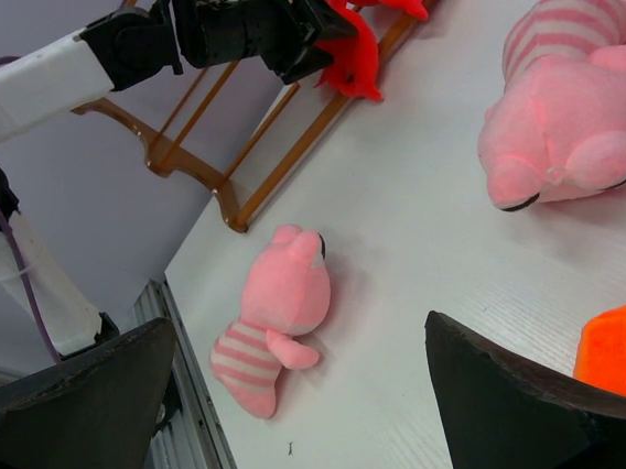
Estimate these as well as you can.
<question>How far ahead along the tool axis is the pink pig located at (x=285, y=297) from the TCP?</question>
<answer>16.6 cm</answer>
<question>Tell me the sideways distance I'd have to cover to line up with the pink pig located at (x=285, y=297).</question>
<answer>2.1 cm left</answer>
